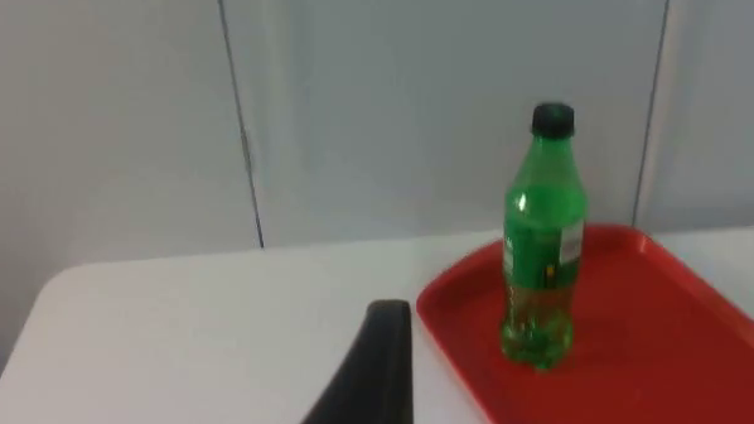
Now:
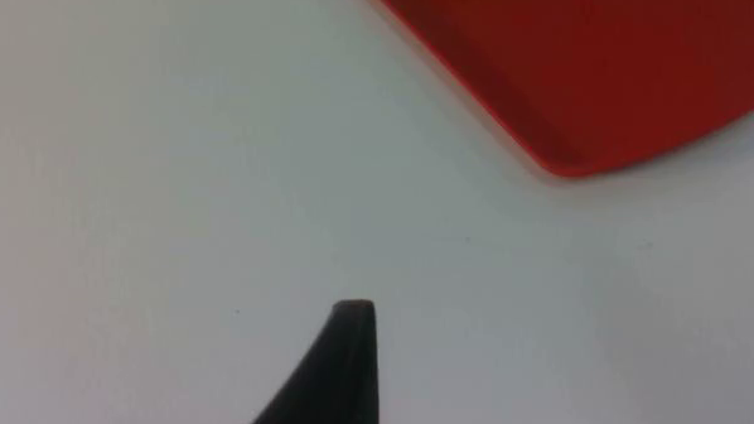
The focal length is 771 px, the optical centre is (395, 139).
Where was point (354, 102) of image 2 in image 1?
out of view
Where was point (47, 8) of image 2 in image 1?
[165, 360]
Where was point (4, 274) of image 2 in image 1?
out of view
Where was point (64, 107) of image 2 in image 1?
out of view
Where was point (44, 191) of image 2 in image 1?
out of view
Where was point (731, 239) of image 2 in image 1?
out of view
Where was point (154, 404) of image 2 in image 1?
out of view
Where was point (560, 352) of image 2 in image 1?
out of view
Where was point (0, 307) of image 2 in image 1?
out of view
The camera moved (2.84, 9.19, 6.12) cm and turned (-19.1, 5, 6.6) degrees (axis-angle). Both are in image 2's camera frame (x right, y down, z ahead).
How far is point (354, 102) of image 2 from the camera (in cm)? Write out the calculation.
In image 1: out of view, so can't triangulate
Depth by eye ≈ 53.4 cm
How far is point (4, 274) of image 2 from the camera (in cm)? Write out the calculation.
In image 1: out of view, so can't triangulate
Depth by eye ≈ 46.3 cm
